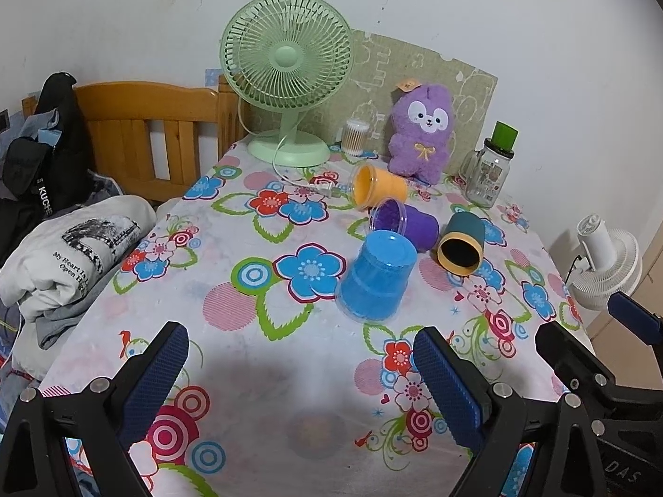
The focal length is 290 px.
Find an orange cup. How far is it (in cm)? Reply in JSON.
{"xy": [379, 187], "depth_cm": 41.4}
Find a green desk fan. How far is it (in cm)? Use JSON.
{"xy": [287, 76], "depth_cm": 40.2}
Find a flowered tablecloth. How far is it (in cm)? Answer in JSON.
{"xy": [249, 339], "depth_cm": 26.1}
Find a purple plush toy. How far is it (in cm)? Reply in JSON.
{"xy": [423, 132], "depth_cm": 52.0}
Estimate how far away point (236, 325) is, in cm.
27.0
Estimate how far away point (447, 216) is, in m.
0.483
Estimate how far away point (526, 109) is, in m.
0.494
